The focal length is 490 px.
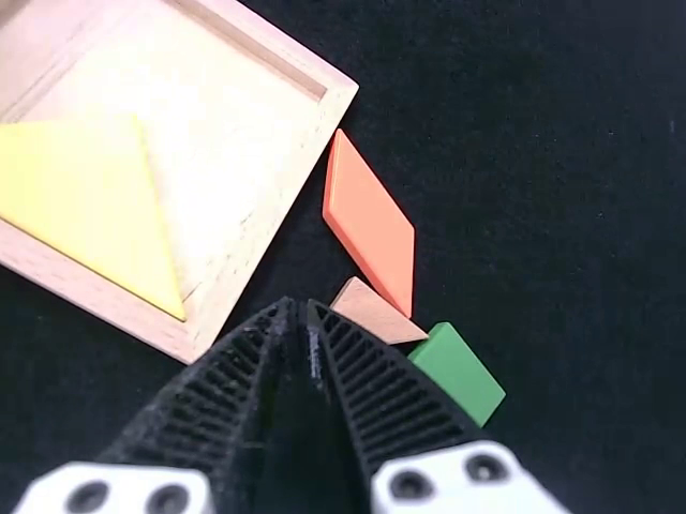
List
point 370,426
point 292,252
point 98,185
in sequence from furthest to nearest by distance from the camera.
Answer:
point 292,252
point 98,185
point 370,426

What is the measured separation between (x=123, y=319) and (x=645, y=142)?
0.263 meters

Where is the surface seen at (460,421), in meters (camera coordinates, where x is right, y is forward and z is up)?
(0.022, 0.089, -0.031)

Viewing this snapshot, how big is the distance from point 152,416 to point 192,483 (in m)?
0.023

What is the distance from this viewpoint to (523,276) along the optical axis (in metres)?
0.206

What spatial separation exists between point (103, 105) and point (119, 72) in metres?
0.014

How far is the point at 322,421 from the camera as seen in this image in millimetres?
161

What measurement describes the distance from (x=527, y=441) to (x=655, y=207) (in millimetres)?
142

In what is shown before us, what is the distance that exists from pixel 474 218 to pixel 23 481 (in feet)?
0.582

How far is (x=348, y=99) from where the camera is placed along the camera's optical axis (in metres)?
0.189

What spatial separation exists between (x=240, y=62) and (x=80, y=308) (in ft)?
0.341

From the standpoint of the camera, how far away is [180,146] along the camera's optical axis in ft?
0.550

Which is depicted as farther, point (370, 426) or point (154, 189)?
point (154, 189)

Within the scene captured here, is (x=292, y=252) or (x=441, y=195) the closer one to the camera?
(x=292, y=252)

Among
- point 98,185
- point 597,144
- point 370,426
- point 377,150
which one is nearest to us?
point 370,426

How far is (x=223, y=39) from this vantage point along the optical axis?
184 mm

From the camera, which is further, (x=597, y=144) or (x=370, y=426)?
(x=597, y=144)

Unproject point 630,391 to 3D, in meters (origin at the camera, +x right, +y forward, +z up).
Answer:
(0.126, 0.210, -0.061)

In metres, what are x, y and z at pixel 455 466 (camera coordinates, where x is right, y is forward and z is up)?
(0.019, 0.077, -0.034)

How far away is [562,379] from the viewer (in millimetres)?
199

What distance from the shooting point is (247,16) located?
0.183 metres

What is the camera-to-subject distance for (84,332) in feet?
0.475

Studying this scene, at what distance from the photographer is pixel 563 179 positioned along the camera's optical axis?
22.9cm
